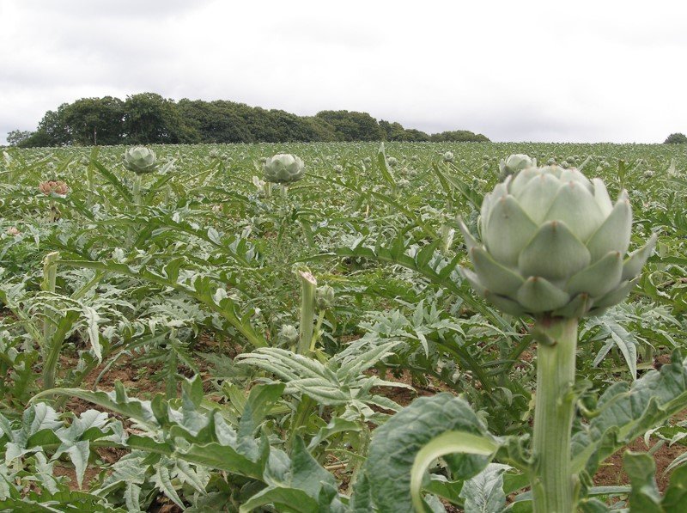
Q1. the artichoke at pixel column 553, row 245, width
Answer in millimeters.
A1. It's about 112 mm across.

Q2. Depth of the large green leaf at pixel column 412, row 454 from the viewer, in millimeters?
A2. Its depth is about 719 mm.

